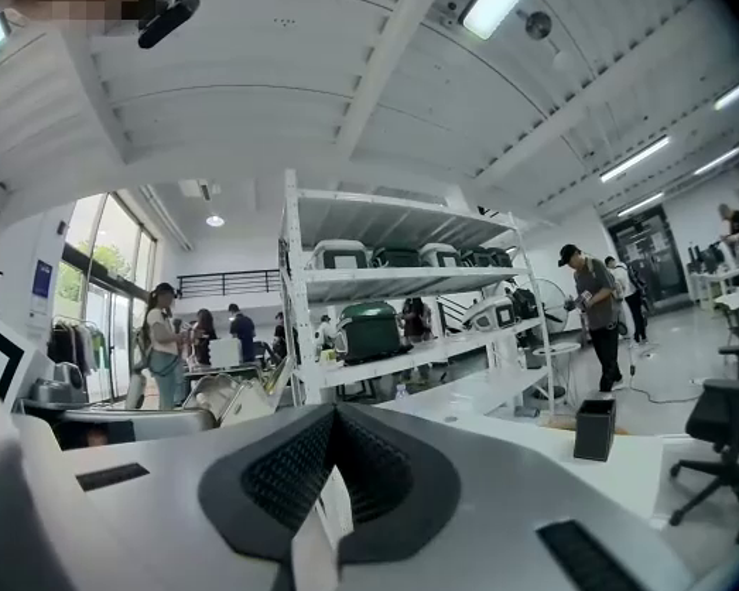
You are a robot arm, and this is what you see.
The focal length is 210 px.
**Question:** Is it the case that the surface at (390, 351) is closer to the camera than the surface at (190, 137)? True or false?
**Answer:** True

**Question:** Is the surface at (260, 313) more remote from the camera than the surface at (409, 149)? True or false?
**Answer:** True

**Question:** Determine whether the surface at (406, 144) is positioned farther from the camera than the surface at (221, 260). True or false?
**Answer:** False

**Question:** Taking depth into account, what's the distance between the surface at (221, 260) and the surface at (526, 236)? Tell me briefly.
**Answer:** roughly 805 cm

